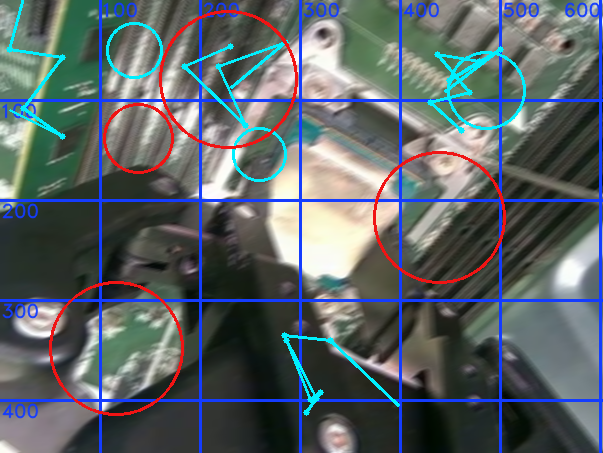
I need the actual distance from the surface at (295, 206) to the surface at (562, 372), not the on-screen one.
approx. 10.8 cm
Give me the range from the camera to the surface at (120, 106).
approx. 13.7 cm
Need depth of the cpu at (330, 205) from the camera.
approx. 14.4 cm
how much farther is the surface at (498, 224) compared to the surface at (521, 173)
approx. 3.5 cm
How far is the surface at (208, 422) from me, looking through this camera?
approx. 6.1 cm
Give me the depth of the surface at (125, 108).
approx. 13.7 cm
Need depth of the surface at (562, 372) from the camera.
approx. 15.4 cm
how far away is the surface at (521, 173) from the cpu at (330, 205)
approx. 5.5 cm
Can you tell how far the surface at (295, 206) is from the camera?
approx. 14.4 cm
